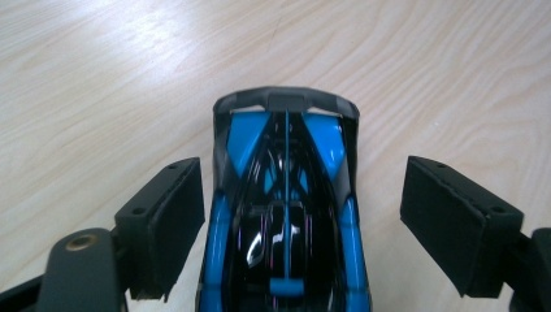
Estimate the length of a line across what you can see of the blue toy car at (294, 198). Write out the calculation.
True size ≈ 6.0 cm
Edge pixels: (213, 198), (354, 199)
Apparent size = √((354 - 213)² + (199 - 198)²) = 141 px
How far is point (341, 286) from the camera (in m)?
0.11
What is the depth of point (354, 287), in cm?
10.6
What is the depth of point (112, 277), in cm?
5.0
